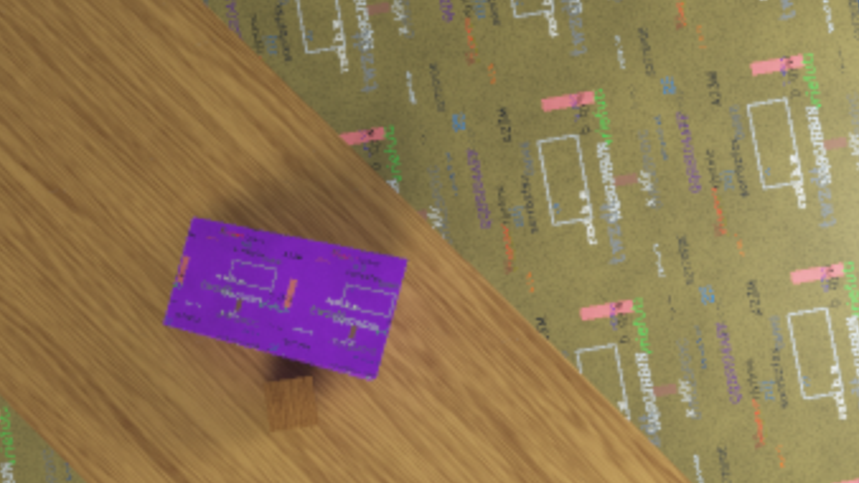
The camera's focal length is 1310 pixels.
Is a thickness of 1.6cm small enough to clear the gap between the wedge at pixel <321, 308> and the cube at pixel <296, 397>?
No.

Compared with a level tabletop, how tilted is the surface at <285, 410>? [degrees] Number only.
0

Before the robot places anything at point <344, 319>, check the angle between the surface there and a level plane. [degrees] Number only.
31

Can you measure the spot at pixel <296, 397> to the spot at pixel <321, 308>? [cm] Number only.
6.9

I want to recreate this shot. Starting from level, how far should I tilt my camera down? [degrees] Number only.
82

